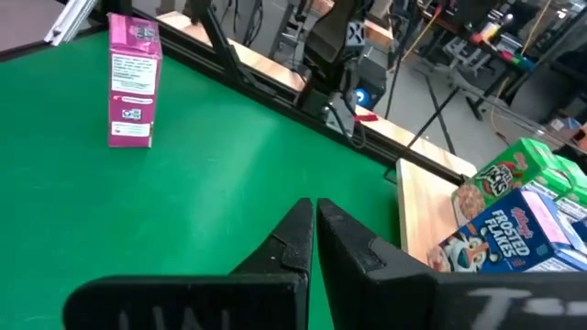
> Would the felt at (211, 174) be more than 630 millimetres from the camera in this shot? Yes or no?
no
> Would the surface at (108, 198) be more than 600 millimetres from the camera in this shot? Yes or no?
no
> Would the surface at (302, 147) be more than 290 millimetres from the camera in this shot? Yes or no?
yes
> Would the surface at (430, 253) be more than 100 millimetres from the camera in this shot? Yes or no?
yes
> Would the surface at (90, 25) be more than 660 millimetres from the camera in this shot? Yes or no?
no
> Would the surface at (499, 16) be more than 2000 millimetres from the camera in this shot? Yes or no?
yes
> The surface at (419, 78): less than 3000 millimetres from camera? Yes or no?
no
